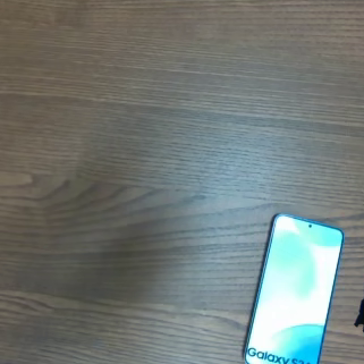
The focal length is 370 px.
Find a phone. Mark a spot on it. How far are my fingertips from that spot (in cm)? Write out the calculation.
Where the fingertips would meet: at (161, 291), depth ≈ 9.5 cm
Phone: at (292, 289), depth ≈ 37.9 cm
Forward = object depth − fingertip depth = 37.9 − 9.5 = 28.4 cm
Right of the fingertips ≈ 13.4 cm
Down from the fingertips ≈ 10.0 cm
Total distance = √(forward² + right² + down²) = √(28.4² + 13.4² + 10.0²) = 33.0 cm
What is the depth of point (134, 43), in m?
0.416
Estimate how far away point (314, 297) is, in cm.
37.8
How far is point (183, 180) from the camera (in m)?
0.399
